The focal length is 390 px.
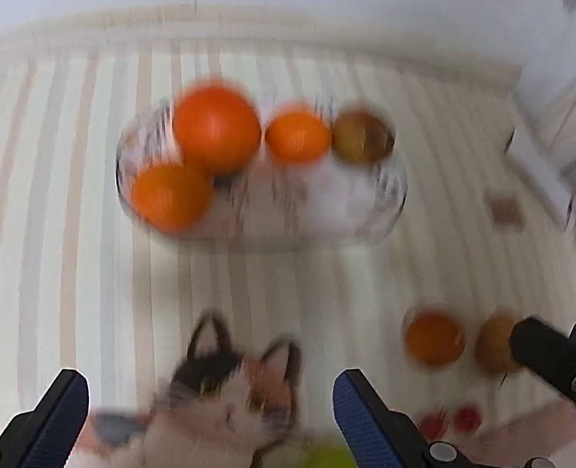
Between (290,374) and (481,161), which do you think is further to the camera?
(481,161)

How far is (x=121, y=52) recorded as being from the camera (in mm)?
398

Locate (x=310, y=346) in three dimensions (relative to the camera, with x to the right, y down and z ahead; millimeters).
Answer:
(21, 95, 321)

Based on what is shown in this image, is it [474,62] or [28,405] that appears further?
[474,62]

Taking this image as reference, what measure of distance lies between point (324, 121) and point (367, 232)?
0.361 ft

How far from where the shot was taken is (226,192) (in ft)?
1.14

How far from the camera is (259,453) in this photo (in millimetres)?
275

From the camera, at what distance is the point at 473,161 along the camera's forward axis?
0.47m

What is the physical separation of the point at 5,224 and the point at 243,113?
0.24m

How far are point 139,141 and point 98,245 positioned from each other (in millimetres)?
105

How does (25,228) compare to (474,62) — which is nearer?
(25,228)

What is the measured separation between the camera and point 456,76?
21.49 inches

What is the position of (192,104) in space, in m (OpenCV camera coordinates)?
(-0.074, -0.108, 0.296)

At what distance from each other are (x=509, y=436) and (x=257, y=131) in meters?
0.42

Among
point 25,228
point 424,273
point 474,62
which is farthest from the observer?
point 474,62

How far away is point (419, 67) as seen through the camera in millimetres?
523

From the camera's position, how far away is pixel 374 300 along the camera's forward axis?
0.35 metres

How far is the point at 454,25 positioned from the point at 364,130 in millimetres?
298

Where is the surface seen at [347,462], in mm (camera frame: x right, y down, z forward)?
(53, 168, 252)

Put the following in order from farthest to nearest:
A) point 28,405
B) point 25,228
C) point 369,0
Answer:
1. point 369,0
2. point 25,228
3. point 28,405

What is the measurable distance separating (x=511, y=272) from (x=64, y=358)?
0.49 m

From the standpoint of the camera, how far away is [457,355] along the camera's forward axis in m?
0.30

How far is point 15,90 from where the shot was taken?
1.125 ft
